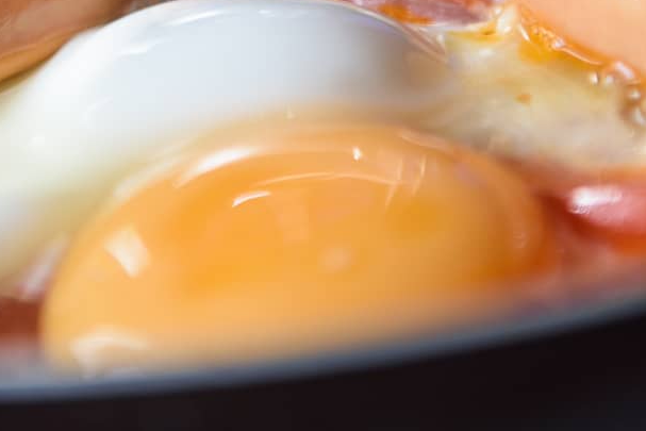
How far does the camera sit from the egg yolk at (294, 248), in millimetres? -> That's 202 millimetres.
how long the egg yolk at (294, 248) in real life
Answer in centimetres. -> I'd guess 3.8 centimetres.
